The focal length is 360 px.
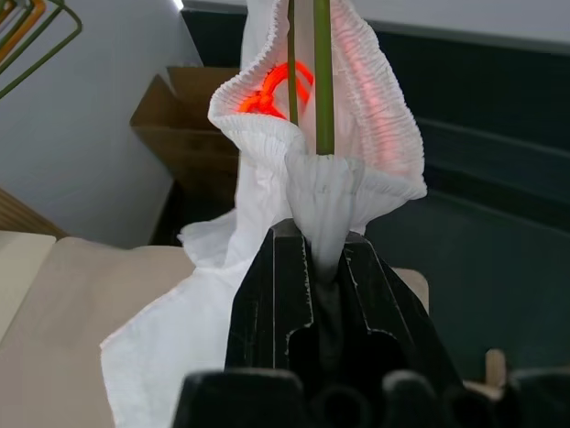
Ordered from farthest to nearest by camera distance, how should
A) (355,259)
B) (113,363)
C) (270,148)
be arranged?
1. (113,363)
2. (270,148)
3. (355,259)

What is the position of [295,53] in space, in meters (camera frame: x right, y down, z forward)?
(0.004, -0.062, 0.140)

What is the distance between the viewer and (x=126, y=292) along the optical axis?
0.38 meters

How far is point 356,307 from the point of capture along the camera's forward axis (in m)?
0.06

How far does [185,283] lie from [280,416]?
0.34 m

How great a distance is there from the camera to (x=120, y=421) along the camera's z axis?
305mm

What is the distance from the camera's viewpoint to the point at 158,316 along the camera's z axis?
35.1cm

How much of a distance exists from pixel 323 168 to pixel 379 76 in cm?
7.3

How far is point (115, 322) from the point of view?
36.0 cm

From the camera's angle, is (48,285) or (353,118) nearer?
(353,118)

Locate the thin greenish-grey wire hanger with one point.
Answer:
(321, 77)

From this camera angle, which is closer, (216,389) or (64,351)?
(216,389)

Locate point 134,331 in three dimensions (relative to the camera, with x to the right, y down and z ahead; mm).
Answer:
(-145, 113, 348)

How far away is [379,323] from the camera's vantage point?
6.1 centimetres

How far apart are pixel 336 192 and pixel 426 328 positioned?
3.0 cm

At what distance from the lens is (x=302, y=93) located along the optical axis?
0.443 feet

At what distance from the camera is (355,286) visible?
0.07 metres

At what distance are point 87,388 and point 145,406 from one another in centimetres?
6.4
